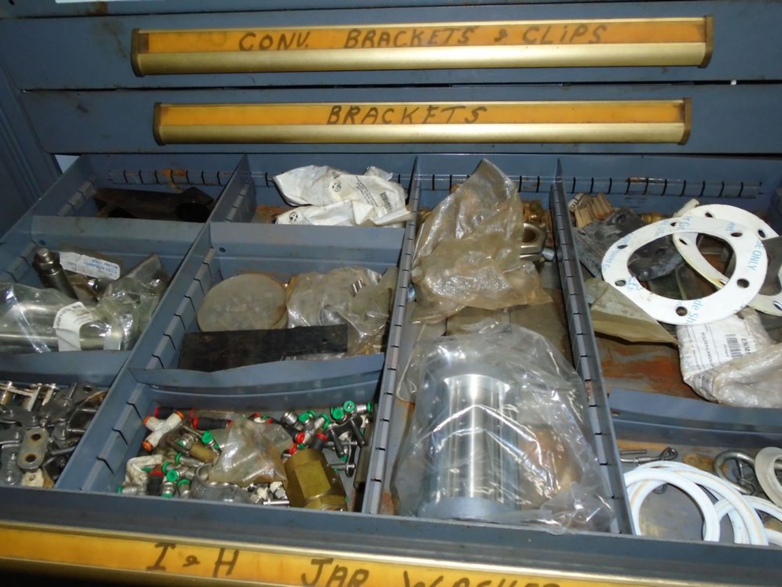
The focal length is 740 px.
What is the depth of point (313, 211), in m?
0.917
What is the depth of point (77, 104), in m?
0.919
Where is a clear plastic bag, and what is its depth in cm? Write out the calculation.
Pixel: (499, 435)
Edge pixels: (413, 354), (607, 529)
Span in pixels = sqrt((607 - 413)^2 + (529 - 354)^2) = 261 px
Actual span ≈ 23.8 cm
Distance from the camera = focal length * actual span / span in pixels = 740 * 23.8 / 261 = 67.5 cm
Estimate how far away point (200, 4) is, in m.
0.828
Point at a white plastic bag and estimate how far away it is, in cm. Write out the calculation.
Pixel: (342, 198)
Edge pixels: (281, 192), (404, 203)
Span in pixels = sqrt((404 - 281)^2 + (203 - 192)^2) = 123 px
Actual span ≈ 15.4 cm
Distance from the camera = focal length * actual span / span in pixels = 740 * 15.4 / 123 = 92.7 cm
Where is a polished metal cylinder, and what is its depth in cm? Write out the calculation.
Pixel: (468, 449)
Edge pixels: (467, 372), (470, 518)
Span in pixels = sqrt((470 - 467)^2 + (518 - 372)^2) = 146 px
Actual span ≈ 12.8 cm
Distance from the camera = focal length * actual span / span in pixels = 740 * 12.8 / 146 = 64.9 cm
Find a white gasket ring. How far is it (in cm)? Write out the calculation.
Pixel: (703, 305)
Edge pixels: (601, 268), (764, 272)
Span in pixels = sqrt((764 - 601)^2 + (272 - 268)^2) = 163 px
Actual span ≈ 17.8 cm
Distance from the camera = focal length * actual span / span in pixels = 740 * 17.8 / 163 = 80.8 cm
